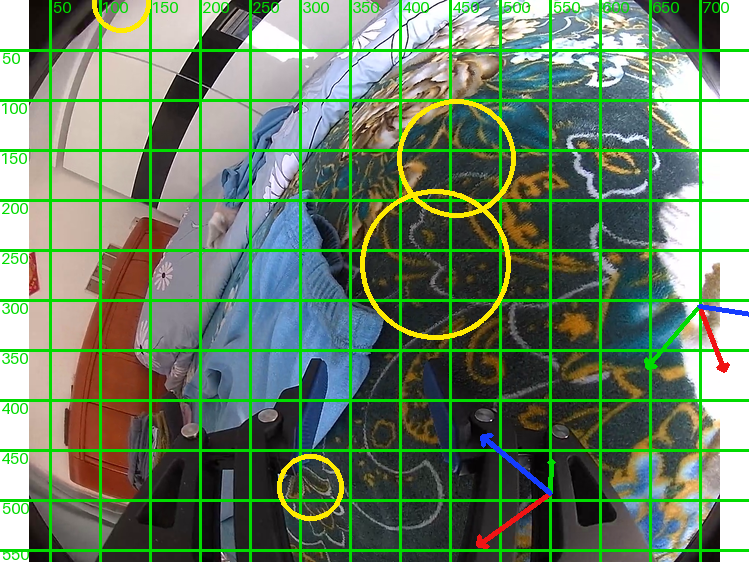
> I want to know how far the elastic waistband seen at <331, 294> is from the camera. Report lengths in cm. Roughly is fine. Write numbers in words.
Sixteen centimetres.
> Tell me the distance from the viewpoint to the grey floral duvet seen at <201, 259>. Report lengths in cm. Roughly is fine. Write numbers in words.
One hundred three centimetres.
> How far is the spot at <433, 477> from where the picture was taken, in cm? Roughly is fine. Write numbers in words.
Ten centimetres.
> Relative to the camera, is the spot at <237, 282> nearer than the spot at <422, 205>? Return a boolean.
False
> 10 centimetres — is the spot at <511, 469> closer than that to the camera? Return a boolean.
True
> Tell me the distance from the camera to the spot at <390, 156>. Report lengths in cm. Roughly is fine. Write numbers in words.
Twenty-two centimetres.
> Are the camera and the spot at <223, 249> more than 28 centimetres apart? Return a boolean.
True
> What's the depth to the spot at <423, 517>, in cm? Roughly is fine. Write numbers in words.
Nine centimetres.
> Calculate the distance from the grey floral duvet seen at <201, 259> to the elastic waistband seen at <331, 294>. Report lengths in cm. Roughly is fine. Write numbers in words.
One hundred seventeen centimetres.
